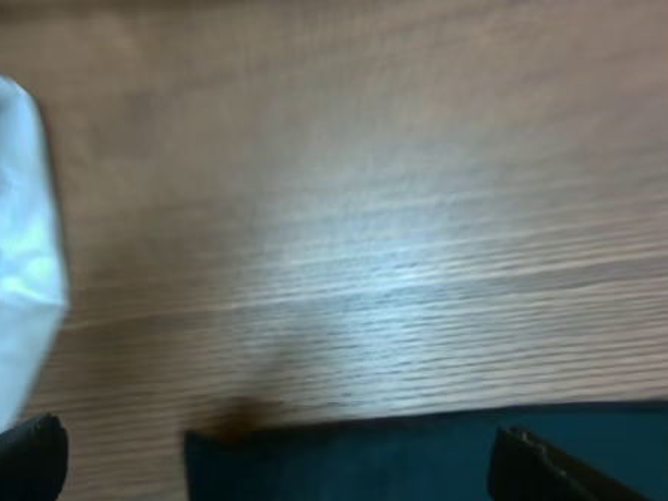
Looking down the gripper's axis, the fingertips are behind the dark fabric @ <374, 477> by 104 millimetres.
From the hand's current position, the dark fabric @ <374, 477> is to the right.
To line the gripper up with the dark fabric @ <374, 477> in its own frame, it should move 48 millimetres right and 130 millimetres down.
